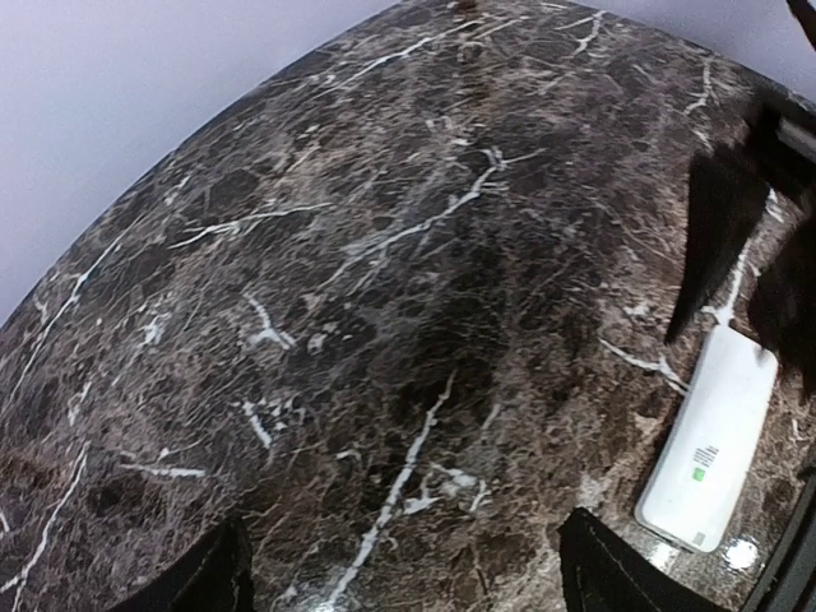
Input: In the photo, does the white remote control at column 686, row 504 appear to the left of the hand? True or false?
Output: false
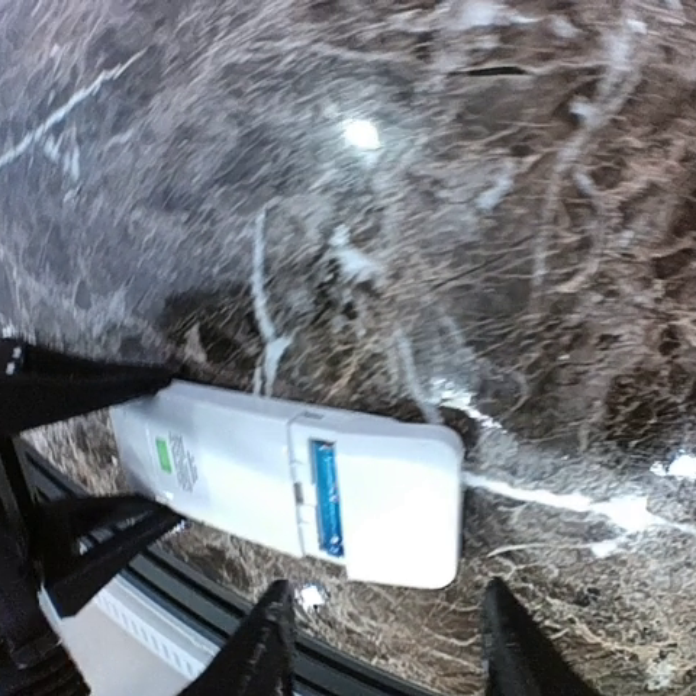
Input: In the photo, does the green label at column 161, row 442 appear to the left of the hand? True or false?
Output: true
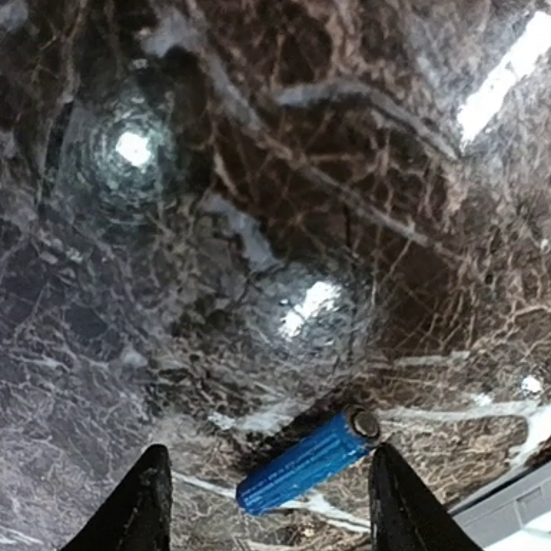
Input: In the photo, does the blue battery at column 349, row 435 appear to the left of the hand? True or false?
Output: false
